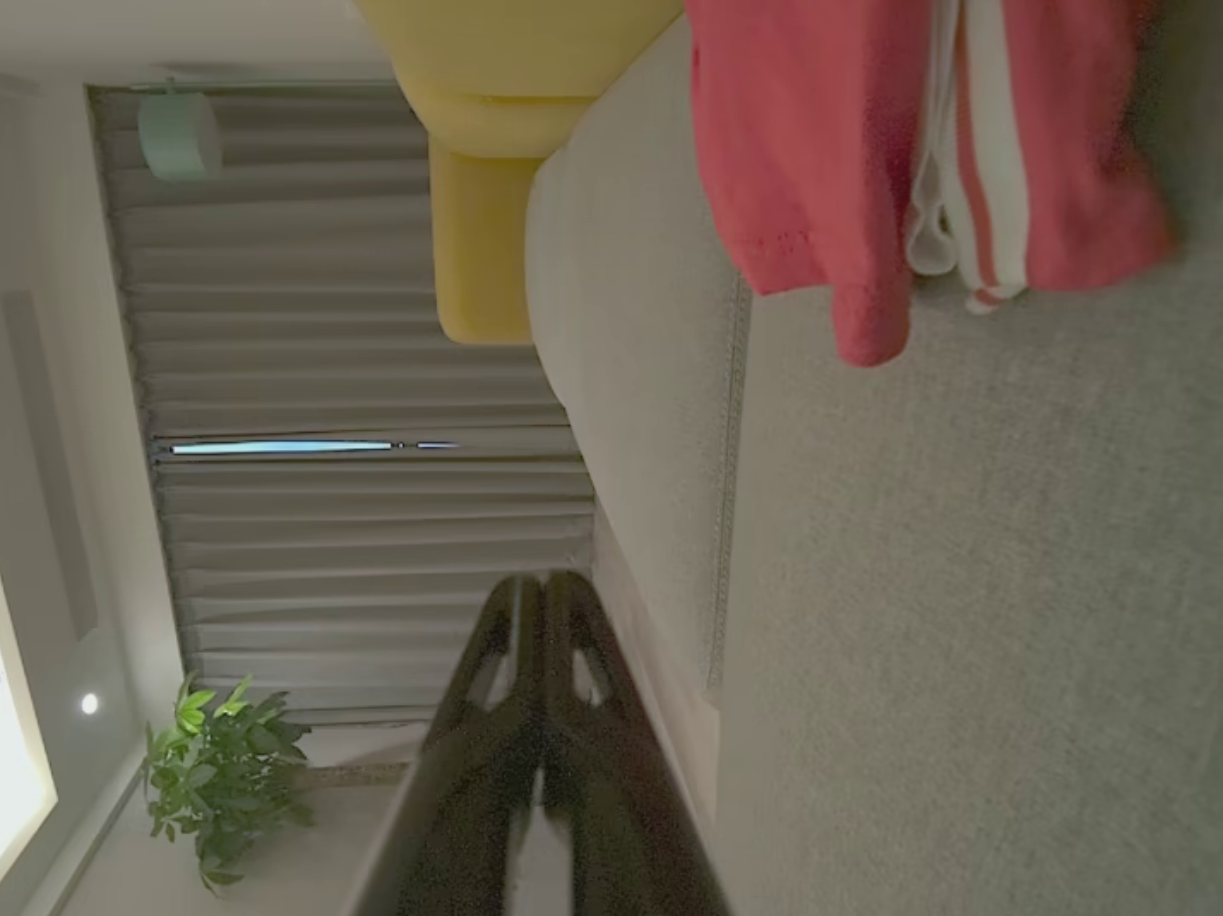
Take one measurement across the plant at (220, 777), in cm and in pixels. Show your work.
Actual span: about 70.8 cm
Endpoints: (153, 831), (291, 722)
Apparent span = sqrt((291 - 153)^2 + (831 - 722)^2) = 176 px
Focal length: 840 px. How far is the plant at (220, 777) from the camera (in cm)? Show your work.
Depth = focal length * actual span / apparent span = 840 * 70.8 / 176 = 337.9 cm
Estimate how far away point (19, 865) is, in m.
3.17
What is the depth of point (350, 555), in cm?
400.0
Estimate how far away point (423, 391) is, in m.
3.73
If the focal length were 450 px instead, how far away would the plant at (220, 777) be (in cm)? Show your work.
Depth = focal length * actual span / apparent span = 450 * 70.8 / 176 = 181.0 cm
